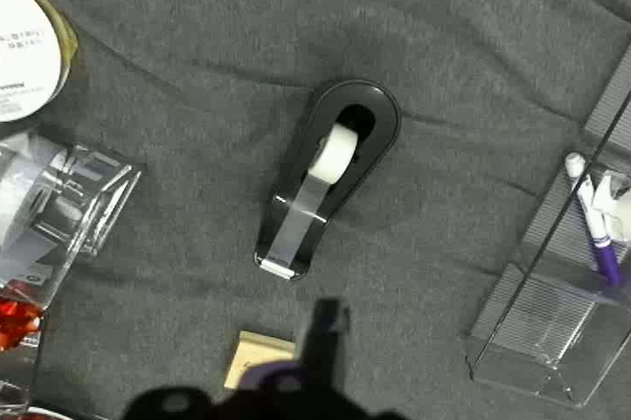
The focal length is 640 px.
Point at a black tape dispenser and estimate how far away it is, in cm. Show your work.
Position in the image: (345, 137)
Edges: (280, 276), (370, 82)
Size in the image = sqrt((370 - 280)**2 + (276 - 82)**2) = 214 px
True size ~ 16.1 cm
Depth = focal length * true size / size in the image = 640 * 16.1 / 214 = 48.1 cm
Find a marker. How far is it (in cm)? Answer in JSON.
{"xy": [575, 163], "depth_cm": 56.9}
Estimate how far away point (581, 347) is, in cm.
66.5
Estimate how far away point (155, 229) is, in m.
0.525
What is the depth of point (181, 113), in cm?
48.9
